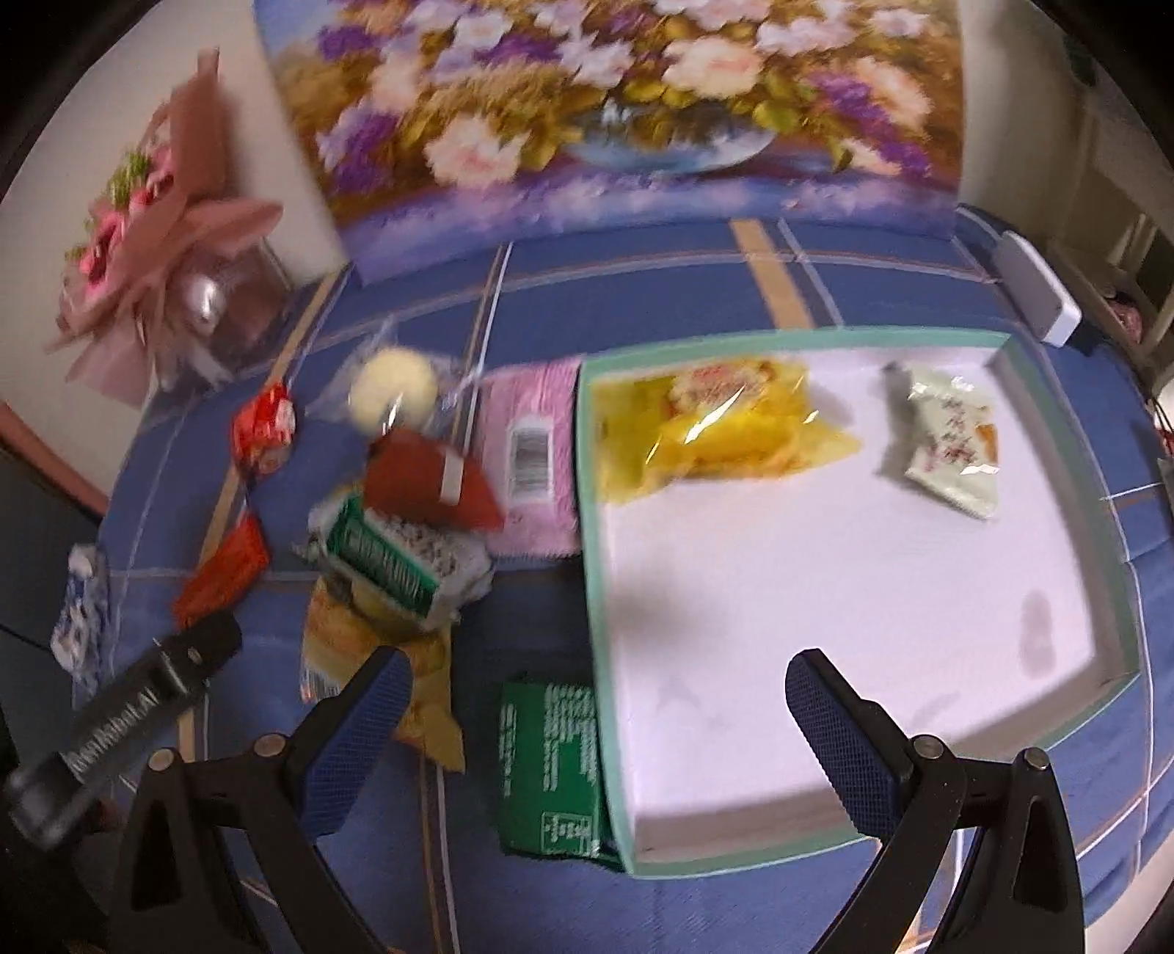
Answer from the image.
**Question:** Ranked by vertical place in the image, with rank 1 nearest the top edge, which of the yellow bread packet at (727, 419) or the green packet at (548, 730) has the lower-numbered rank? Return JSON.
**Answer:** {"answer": "the yellow bread packet"}

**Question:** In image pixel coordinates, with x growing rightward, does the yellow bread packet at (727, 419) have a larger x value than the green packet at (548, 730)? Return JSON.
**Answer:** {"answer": "yes"}

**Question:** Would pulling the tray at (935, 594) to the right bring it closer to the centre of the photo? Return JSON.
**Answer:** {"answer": "no"}

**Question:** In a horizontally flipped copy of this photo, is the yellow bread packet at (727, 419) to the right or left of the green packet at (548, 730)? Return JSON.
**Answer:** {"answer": "left"}

